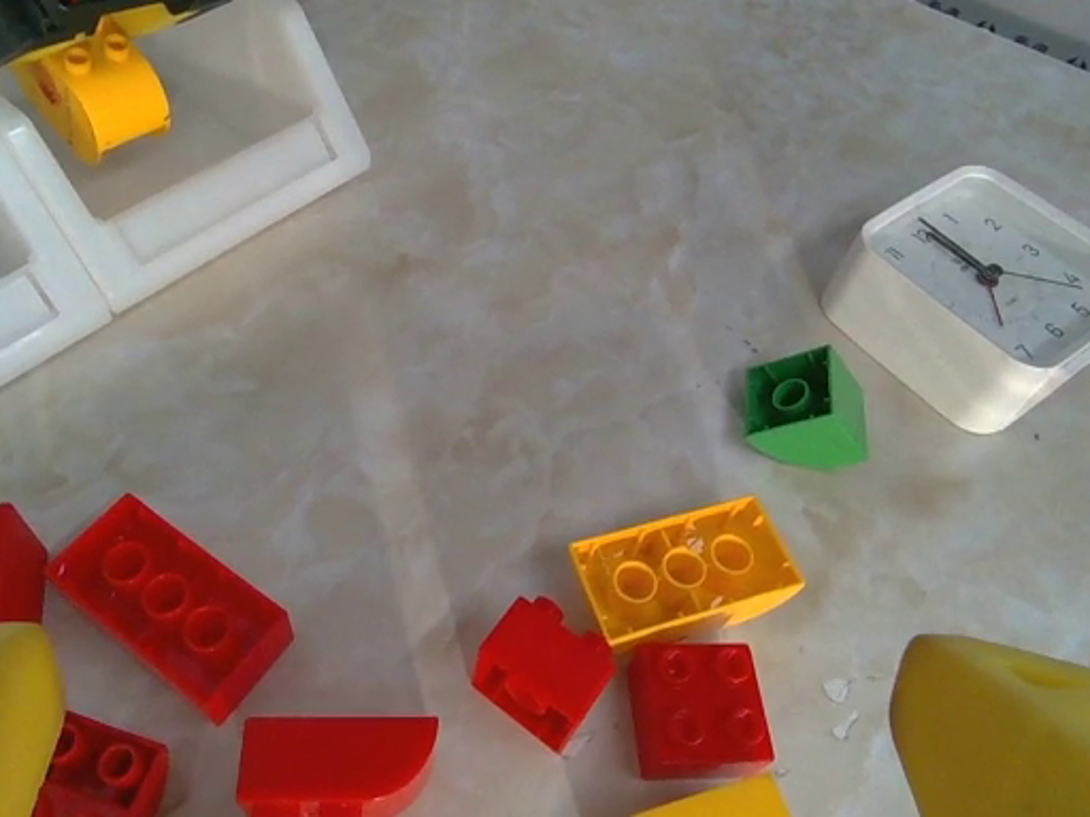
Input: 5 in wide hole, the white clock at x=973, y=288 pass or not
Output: yes
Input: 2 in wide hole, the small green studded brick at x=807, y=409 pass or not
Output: yes
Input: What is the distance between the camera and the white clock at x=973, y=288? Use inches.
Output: around 12.4 in
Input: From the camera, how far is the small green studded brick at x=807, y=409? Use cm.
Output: around 28.4 cm
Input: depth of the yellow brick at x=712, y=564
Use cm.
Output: around 24.9 cm
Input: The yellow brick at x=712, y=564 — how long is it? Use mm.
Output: around 61 mm
